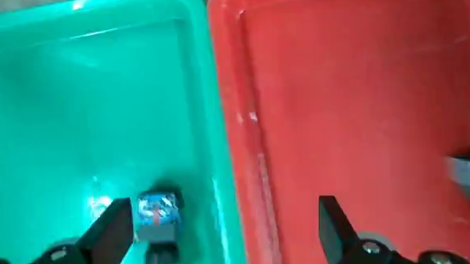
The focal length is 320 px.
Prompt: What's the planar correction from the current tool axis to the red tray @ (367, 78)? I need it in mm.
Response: Right 121 millimeters, up 47 millimeters.

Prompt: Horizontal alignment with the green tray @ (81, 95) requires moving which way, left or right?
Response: Left.

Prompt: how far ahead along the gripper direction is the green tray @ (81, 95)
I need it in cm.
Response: 15.5 centimeters.

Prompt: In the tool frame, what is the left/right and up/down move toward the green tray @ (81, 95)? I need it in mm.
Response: Left 151 millimeters, up 29 millimeters.

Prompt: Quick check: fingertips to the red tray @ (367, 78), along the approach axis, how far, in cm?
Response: 14.3 centimeters.

